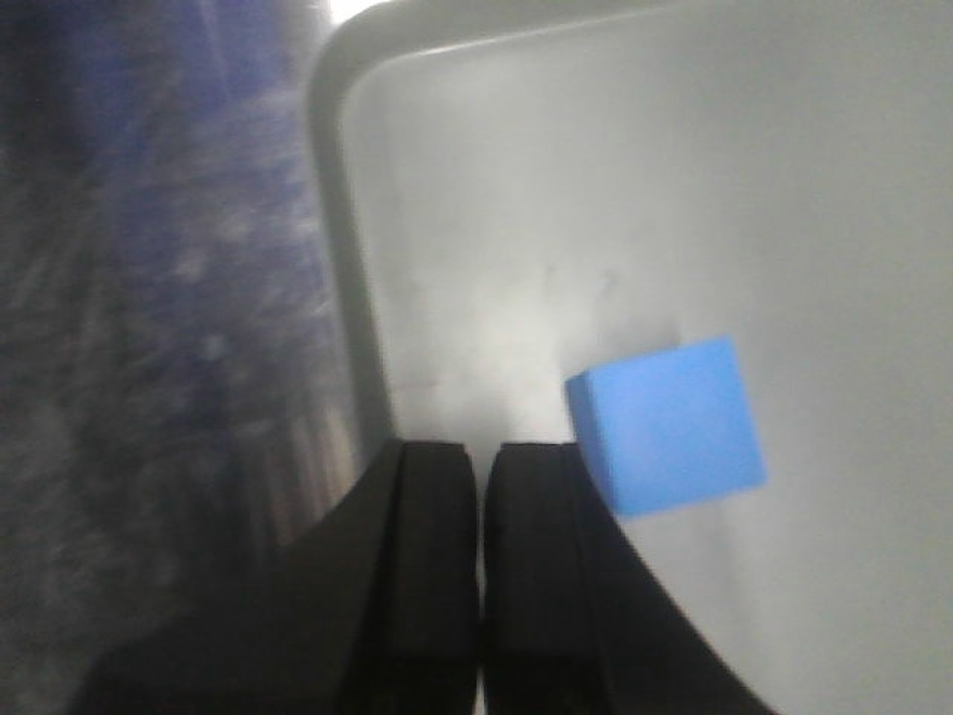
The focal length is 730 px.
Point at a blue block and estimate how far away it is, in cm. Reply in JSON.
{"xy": [666, 425], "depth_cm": 16.6}
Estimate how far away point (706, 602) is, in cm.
19.9
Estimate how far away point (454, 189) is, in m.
0.213
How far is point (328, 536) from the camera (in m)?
0.088
